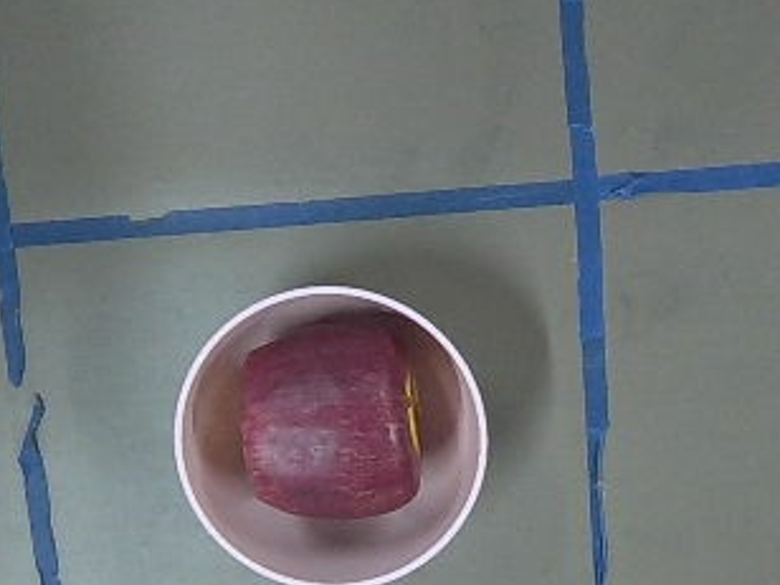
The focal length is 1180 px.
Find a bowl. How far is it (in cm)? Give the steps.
Position in the image: (310, 553)
Edges: (176, 439), (487, 439)
Span in pixels = 487 - 176 = 311 px
Actual span: about 12.0 cm
Distance from the camera = focal length * actual span / span in pixels = 1180 * 12.0 / 311 = 45.5 cm
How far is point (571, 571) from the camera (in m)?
0.51
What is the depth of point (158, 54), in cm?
47.4
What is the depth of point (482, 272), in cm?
49.1
